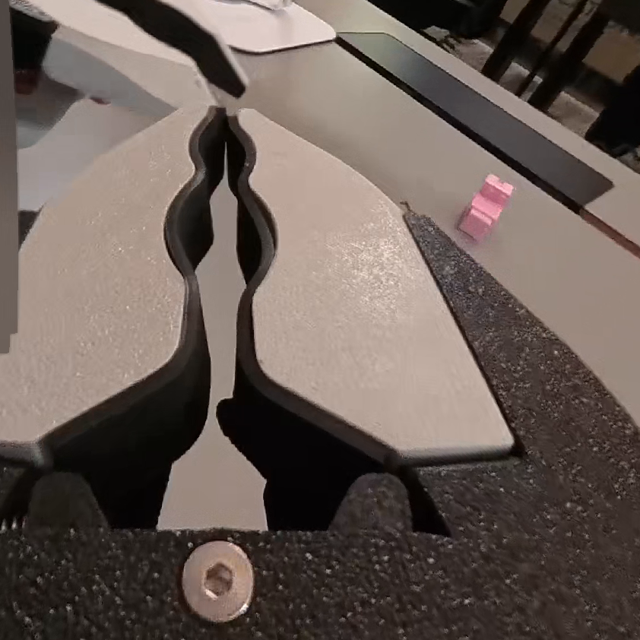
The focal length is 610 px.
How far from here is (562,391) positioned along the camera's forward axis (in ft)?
0.258

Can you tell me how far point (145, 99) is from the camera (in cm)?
15.6

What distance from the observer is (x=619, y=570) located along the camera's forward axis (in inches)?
2.62

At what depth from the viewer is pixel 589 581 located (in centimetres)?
6.6

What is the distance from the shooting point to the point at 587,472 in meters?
0.072

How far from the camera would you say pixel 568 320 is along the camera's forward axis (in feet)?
1.153

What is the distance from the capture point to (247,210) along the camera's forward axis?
0.321 ft

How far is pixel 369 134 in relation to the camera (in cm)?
40.6

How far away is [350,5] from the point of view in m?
0.614
